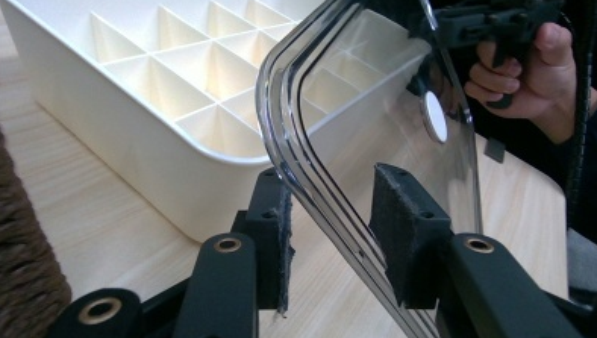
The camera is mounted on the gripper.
* **the surface at (37, 159) to the surface at (291, 312) straight line:** 17.1 cm
* **the surface at (146, 246) camera distance:** 17.6 cm
* **camera-to-surface at (475, 85) distance:** 30.8 cm
* **the surface at (291, 312) distance from lens:** 17.4 cm
* **the surface at (37, 159) depth value:** 19.3 cm
* **est. distance the surface at (491, 273) to the surface at (146, 246):** 16.6 cm
